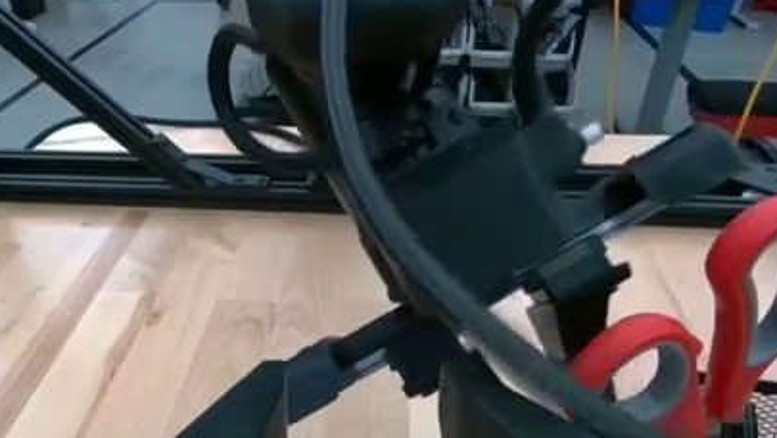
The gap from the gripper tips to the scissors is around 13 centimetres.
